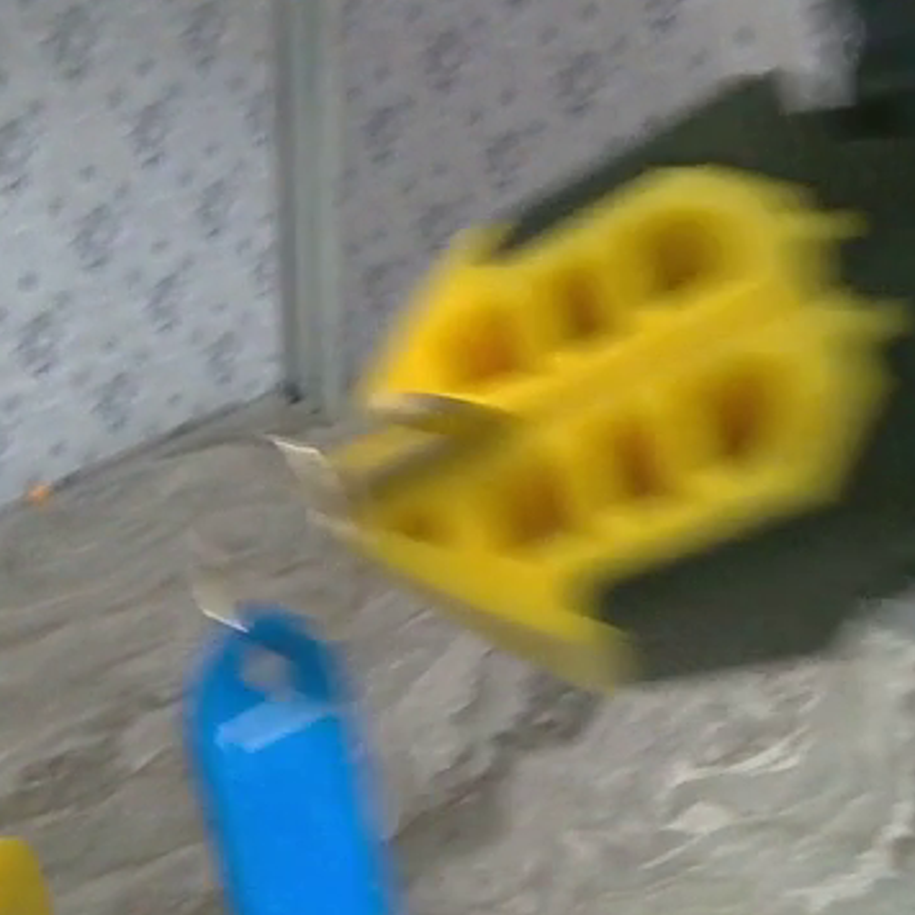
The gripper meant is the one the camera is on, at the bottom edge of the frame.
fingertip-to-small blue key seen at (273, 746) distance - 30 mm
